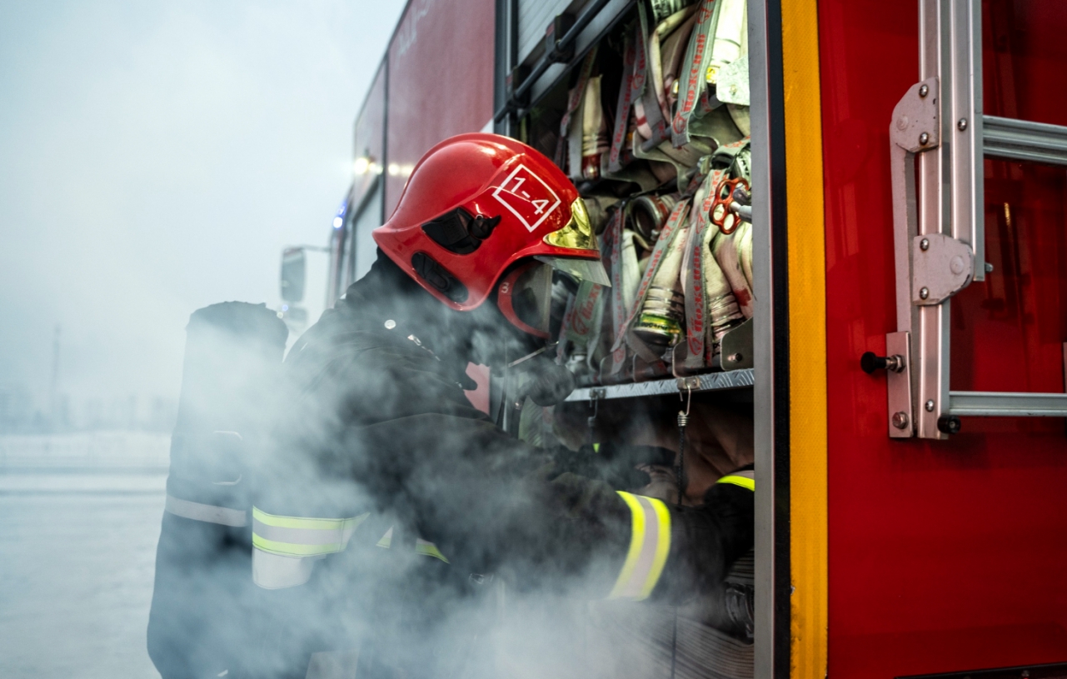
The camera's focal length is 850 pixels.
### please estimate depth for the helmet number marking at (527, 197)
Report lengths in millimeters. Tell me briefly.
I'd say 1325 mm.

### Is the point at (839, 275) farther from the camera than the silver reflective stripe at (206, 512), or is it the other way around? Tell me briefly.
I'd go with the silver reflective stripe at (206, 512).

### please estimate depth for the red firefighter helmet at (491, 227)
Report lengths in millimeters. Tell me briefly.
I'd estimate 1298 mm.

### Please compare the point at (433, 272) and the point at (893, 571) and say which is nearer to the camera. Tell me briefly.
The point at (893, 571) is closer.

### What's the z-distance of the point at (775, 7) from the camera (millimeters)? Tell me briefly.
I'd estimate 928 mm.

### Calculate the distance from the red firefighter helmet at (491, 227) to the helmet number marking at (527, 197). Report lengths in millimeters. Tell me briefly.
The distance is about 79 mm.

